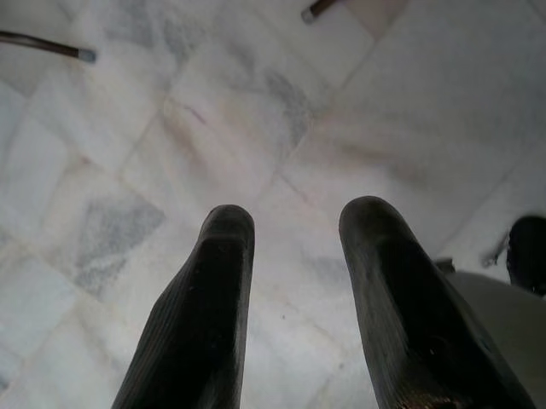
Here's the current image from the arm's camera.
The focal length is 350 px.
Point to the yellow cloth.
I don't see a yellow cloth.

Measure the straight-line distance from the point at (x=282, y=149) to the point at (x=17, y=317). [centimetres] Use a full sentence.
The actual distance between the point at (x=282, y=149) and the point at (x=17, y=317) is close to 71.4 centimeters.

